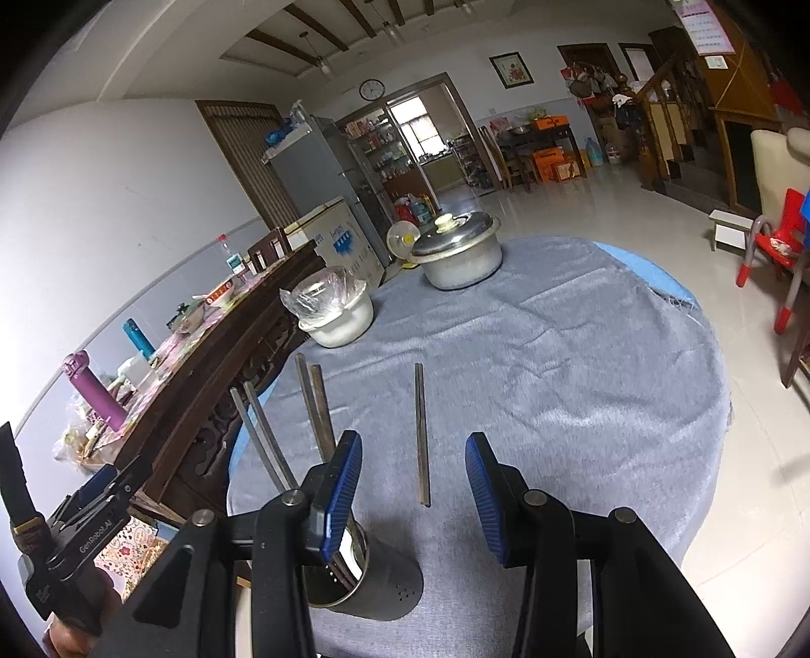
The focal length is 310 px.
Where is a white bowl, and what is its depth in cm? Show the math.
Position in the image: (350, 325)
Edge pixels: (312, 337), (373, 309)
Span in the image = √((373 - 312)² + (337 - 309)²) = 67 px
True span ≈ 14.8 cm
Depth = focal length × true span / span in the image = 310 × 14.8 / 67 = 68.5 cm
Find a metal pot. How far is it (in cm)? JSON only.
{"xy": [456, 254], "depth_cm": 57.6}
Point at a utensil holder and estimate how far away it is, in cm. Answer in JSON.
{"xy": [386, 592], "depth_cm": 18.3}
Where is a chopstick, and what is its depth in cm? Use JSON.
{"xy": [423, 464], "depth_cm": 34.1}
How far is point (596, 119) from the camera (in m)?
2.902
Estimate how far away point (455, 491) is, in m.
0.297
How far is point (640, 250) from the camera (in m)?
1.405
